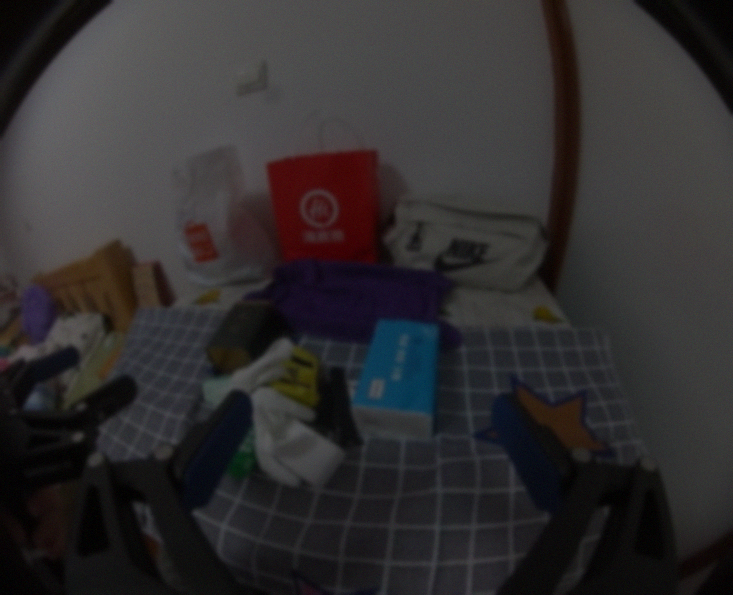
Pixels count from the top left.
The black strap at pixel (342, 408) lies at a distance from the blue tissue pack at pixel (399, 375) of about 89 millimetres.
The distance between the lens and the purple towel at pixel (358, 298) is 546 millimetres.
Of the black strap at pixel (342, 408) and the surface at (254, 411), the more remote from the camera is the black strap at pixel (342, 408).
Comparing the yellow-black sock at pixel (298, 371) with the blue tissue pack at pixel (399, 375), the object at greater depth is the yellow-black sock.
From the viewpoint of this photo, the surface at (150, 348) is 437 millimetres away.
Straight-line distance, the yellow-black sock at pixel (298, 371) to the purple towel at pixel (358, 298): 219 millimetres.
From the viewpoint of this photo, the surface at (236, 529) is 202 millimetres away.
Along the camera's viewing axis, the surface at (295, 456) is 255 millimetres out.
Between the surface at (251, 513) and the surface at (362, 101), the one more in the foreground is the surface at (251, 513).
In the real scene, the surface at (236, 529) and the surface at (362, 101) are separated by 812 millimetres, point to point.
